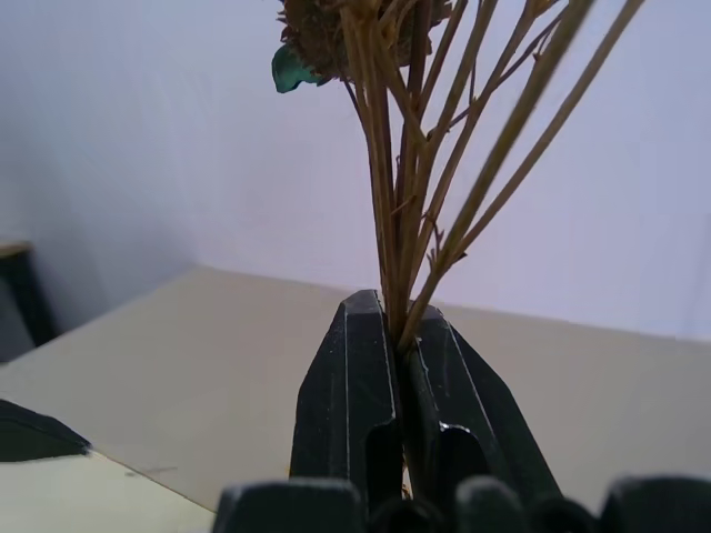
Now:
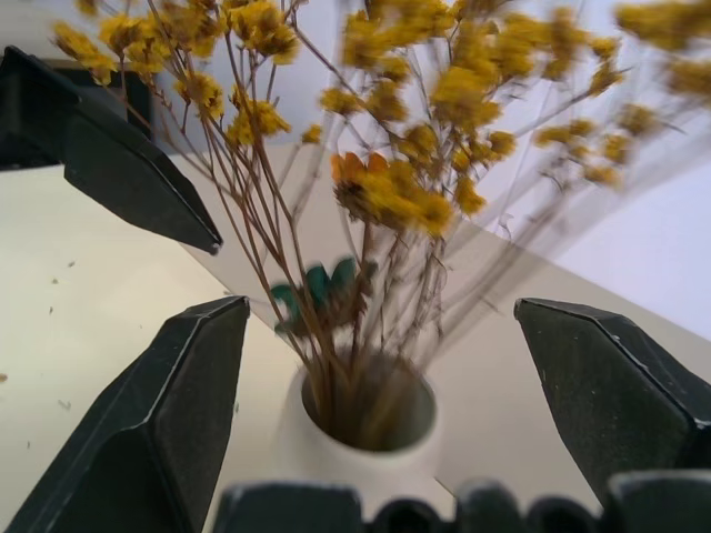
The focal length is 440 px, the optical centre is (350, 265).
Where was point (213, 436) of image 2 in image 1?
on the gripper
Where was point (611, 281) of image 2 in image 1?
[495, 299]
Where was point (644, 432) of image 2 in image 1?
on the gripper
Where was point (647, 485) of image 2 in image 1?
on the gripper
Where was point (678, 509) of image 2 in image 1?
on the gripper
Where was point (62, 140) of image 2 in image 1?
out of view
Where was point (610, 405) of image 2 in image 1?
on the gripper
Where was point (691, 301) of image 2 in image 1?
[559, 294]
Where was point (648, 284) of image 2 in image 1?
[523, 292]
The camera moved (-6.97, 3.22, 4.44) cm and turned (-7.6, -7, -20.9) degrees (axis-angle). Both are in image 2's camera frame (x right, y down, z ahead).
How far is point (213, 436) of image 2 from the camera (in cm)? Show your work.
Same point in image 1: it moves with the camera, so can't triangulate
Depth by eye ≈ 7.8 cm
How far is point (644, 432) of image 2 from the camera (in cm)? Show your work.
Same point in image 1: it moves with the camera, so can't triangulate
Depth by eye ≈ 6.5 cm
